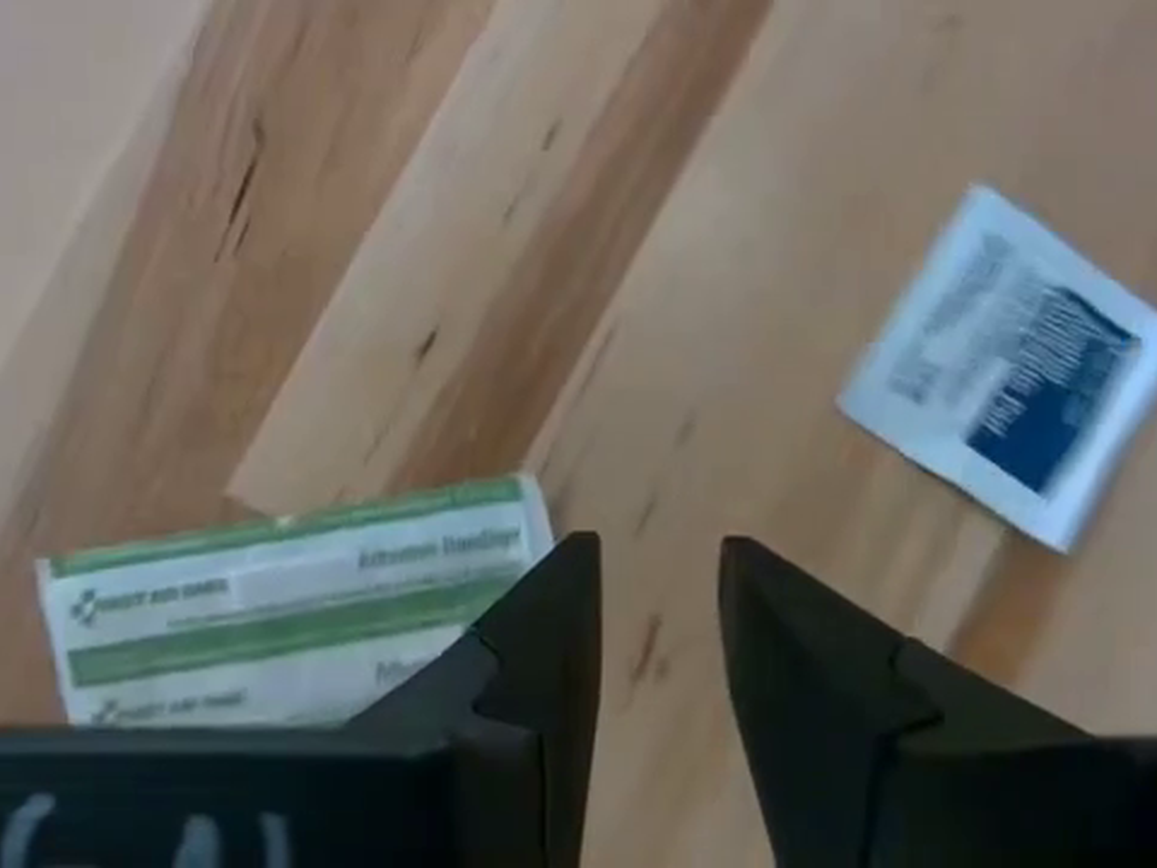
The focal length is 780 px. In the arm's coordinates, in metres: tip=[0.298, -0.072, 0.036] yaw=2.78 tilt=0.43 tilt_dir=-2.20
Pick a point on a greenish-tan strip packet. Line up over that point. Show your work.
Greenish-tan strip packet: at (295, 630)
Where the gripper would land: (630, 555)
Offset right in the image ≈ -0.062 m
Offset up in the image ≈ -0.013 m
Image right, in the arm's axes = (cos(yaw), sin(yaw)) = (cos(2.78), sin(2.78)) = (-0.935, 0.354)
Image up, in the arm's axes = (-sin(yaw), cos(yaw)) = (-0.354, -0.935)
Move = offset right × image right + offset up × image up = -0.062 × (-0.935, 0.354) + (-0.013) × (-0.354, -0.935) = (0.063, -0.010) m
Goal = tip + move = (0.298, -0.072) + (0.063, -0.010) = (0.361, -0.082) m
Distance to move = √(0.063² + (-0.010)²) = 0.064 m
Already lined up (within 0.02 m)? 0.064 ≥ 0.02, so no
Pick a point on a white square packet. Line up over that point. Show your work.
White square packet: at (1020, 365)
Where the gripper would land: (630, 555)
Offset right in the image ≈ 0.079 m
Offset up in the image ≈ 0.037 m
Image right, in the arm's axes = (cos(yaw), sin(yaw)) = (cos(2.78), sin(2.78)) = (-0.935, 0.354)
Image up, in the arm's axes = (-sin(yaw), cos(yaw)) = (-0.354, -0.935)
Move = offset right × image right + offset up × image up = 0.079 × (-0.935, 0.354) + 0.037 × (-0.354, -0.935) = (-0.087, -0.007) m
Goal = tip + move = (0.298, -0.072) + (-0.087, -0.007) = (0.211, -0.079) m
Distance to move = √((-0.087)² + (-0.007)²) = 0.087 m
Already lined up (within 0.02 m)? 0.087 ≥ 0.02, so no
